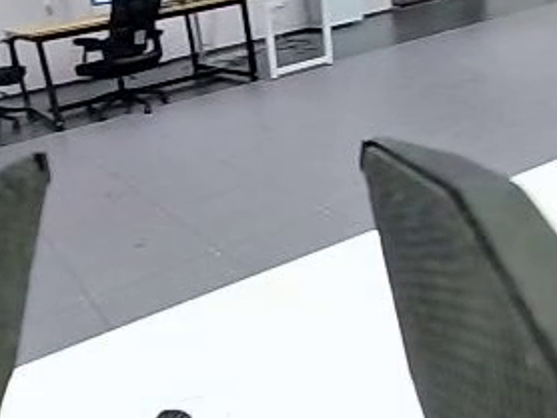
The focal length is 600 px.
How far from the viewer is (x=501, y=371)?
0.07 metres

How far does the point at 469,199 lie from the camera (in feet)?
0.24

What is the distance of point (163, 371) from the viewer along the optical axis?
442 millimetres

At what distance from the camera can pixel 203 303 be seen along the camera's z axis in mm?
514

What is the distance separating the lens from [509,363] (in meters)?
0.07

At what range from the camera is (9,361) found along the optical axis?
0.08 meters

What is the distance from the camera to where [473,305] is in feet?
0.24

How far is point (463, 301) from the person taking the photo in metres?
0.07
